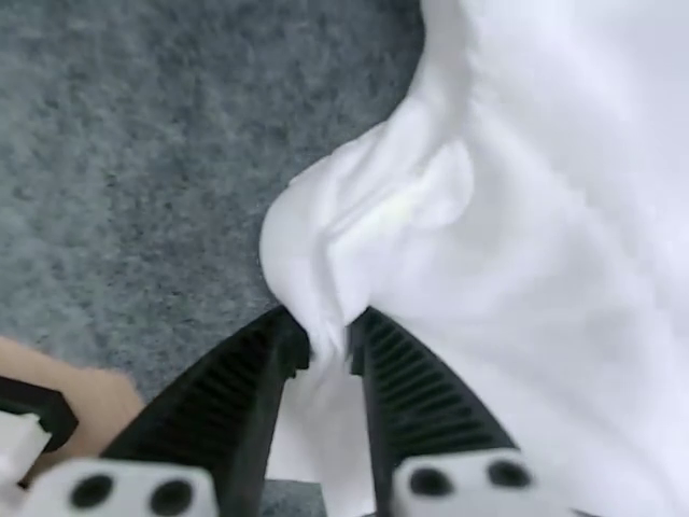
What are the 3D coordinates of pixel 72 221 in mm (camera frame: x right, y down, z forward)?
(-60, -7, 111)

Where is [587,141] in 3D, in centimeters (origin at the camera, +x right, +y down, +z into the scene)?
(4.9, -2.1, 9.6)

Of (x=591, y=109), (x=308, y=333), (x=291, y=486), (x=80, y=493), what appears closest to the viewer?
(x=80, y=493)

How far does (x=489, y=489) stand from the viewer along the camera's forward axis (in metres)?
0.073

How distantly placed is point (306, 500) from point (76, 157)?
0.119m

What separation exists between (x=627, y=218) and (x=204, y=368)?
0.306 feet

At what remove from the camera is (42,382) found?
137mm

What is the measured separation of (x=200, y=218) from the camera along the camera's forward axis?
0.357ft

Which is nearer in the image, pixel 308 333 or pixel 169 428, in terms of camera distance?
pixel 169 428

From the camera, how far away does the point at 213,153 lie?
102 mm

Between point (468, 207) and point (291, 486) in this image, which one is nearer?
point (468, 207)

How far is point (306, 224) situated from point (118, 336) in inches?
2.39

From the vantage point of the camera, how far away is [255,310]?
0.120 m

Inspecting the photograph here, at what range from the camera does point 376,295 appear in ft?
0.377

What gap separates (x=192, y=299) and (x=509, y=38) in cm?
8.9

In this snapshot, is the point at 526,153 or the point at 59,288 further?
the point at 59,288

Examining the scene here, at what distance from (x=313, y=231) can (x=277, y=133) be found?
0.022m

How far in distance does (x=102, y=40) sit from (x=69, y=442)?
0.392 ft

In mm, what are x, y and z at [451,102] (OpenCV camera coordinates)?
(22, -29, 94)

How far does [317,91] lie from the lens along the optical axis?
0.094 m

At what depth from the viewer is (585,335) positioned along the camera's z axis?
116 millimetres

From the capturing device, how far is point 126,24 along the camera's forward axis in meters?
0.091

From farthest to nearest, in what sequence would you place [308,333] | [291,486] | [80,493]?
[291,486] → [308,333] → [80,493]
